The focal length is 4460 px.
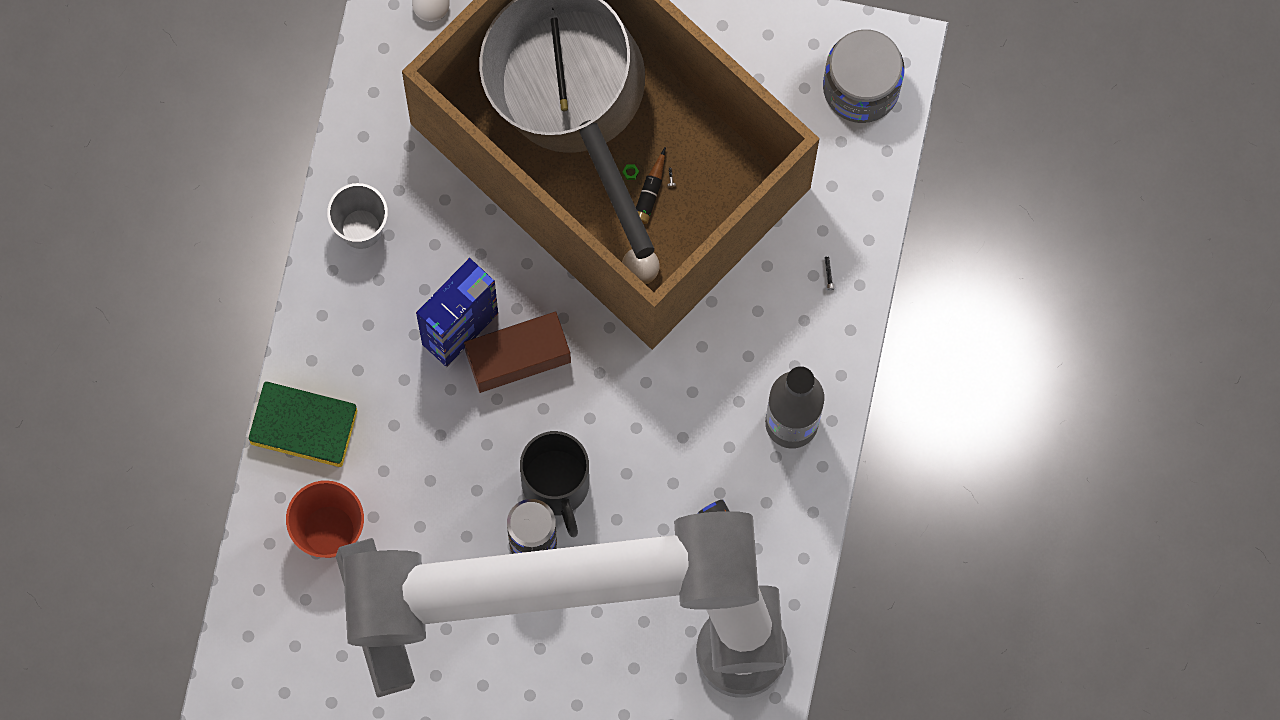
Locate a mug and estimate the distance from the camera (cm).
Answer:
[556, 474], 498.5 cm

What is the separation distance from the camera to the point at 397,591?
433.1cm

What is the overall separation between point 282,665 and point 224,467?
82.9cm

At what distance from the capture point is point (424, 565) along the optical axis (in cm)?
435.1

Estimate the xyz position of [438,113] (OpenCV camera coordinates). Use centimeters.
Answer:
(-22.1, -27.0, 488.7)

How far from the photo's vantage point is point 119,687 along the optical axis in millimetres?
5674

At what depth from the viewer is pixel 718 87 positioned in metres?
4.97

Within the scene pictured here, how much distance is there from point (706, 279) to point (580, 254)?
0.15 metres

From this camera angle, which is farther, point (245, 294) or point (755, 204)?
point (245, 294)

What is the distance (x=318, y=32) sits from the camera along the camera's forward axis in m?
5.86

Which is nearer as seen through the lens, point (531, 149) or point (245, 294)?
point (531, 149)

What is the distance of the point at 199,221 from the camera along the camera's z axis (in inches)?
228.46

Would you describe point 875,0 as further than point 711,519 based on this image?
Yes

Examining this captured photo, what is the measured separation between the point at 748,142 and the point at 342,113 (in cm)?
46.3

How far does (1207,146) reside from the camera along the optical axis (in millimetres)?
5834

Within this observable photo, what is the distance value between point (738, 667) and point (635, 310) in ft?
1.39

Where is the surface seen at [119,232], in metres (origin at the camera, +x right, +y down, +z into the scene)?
(-0.676, -0.166, 5.799)

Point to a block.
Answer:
(517, 352)

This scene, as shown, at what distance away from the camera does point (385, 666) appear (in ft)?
14.67
